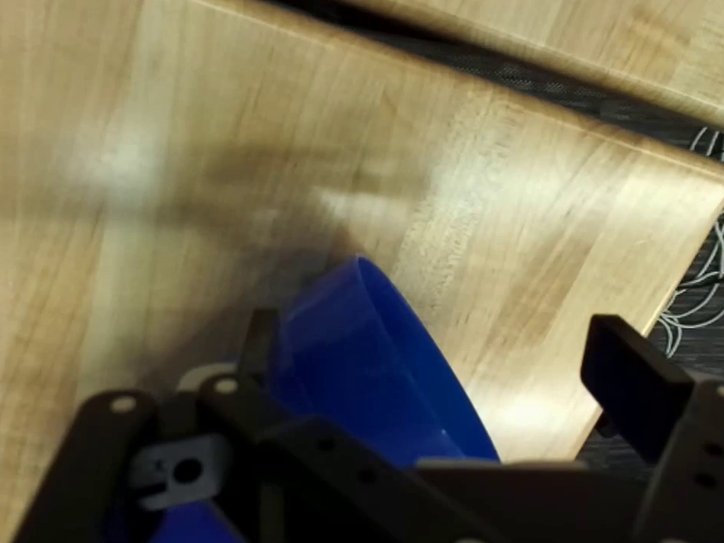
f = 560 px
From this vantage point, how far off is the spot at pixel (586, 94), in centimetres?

Close to 21.1 centimetres.

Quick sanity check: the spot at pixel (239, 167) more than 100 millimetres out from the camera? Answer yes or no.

Yes

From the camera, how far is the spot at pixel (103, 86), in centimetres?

About 17.4 centimetres from the camera.

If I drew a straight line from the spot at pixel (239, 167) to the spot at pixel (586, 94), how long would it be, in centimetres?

It's about 13.0 centimetres.

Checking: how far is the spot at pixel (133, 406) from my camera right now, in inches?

It's about 4.0 inches away.

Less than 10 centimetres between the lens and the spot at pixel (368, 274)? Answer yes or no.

No

